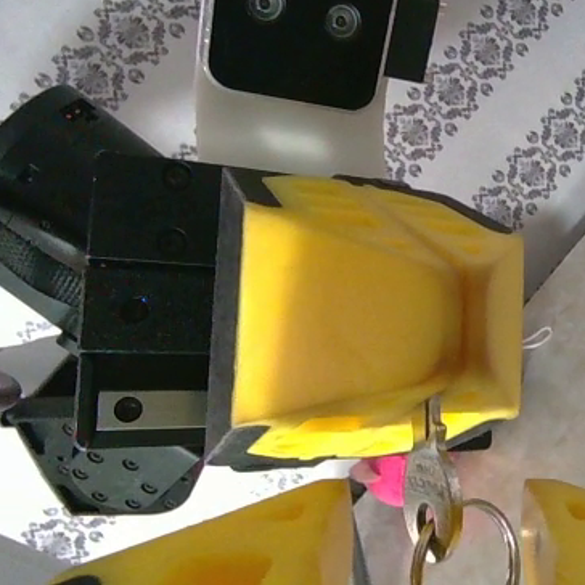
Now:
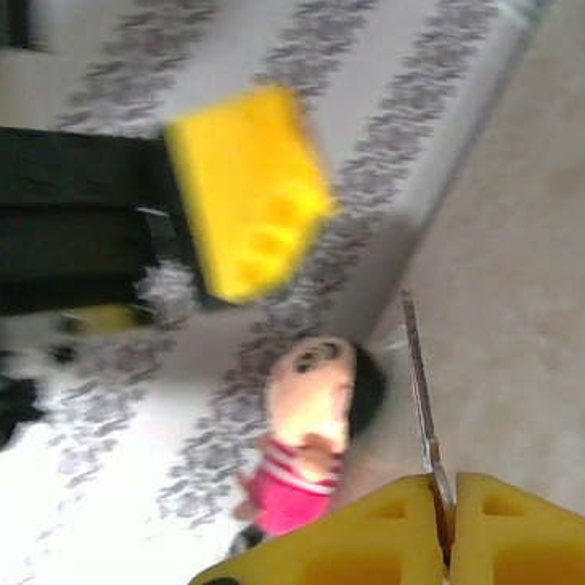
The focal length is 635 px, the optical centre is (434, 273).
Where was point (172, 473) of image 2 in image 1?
hidden
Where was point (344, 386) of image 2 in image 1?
hidden
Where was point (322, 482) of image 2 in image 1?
hidden
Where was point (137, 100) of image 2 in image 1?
hidden
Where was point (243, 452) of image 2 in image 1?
hidden
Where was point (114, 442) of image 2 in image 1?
hidden
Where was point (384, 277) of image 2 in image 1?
[525, 270]
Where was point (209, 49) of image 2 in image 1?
hidden
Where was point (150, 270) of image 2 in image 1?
moved
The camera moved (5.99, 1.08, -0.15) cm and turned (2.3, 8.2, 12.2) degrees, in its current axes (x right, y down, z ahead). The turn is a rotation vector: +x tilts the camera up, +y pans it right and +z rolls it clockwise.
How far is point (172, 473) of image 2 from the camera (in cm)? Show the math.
Match in image 1: hidden, so can't triangulate
Depth ≈ 68.0 cm
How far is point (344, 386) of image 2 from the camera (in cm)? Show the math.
Match in image 1: hidden, so can't triangulate
Depth ≈ 53.7 cm
